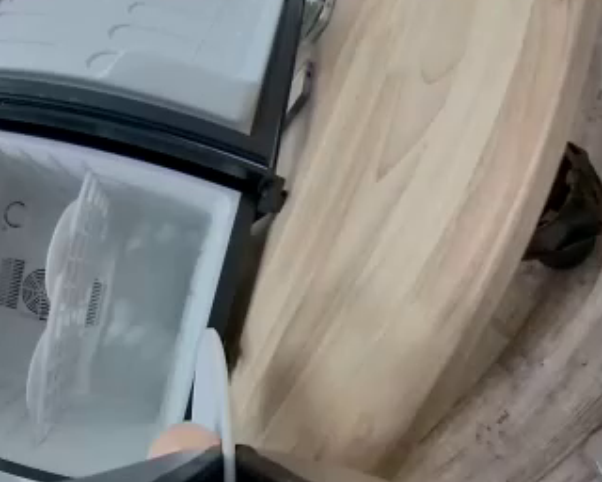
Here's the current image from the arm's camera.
(1) Quick one: how much further out is the spot at <49, 390> than the spot at <396, 187>? Answer in a sentence.
Solution: How much farther the spot at <49, 390> is than the spot at <396, 187> from the camera: 2.5 in.
(2) Quick one: how much further out is the spot at <149, 432> than the spot at <388, 115>? Answer in a sentence.
Solution: How much farther the spot at <149, 432> is than the spot at <388, 115> from the camera: 5.7 in.
(3) Quick one: how much further out is the spot at <219, 81> than the spot at <435, 243>? Answer in a sentence.
Solution: How much farther the spot at <219, 81> is than the spot at <435, 243> from the camera: 4.7 in.
(4) Please give distance of the spot at <396, 187> from the spot at <149, 432>. Answer in a sentence.
Solution: From the spot at <396, 187> to the spot at <149, 432> it is 18.4 in.
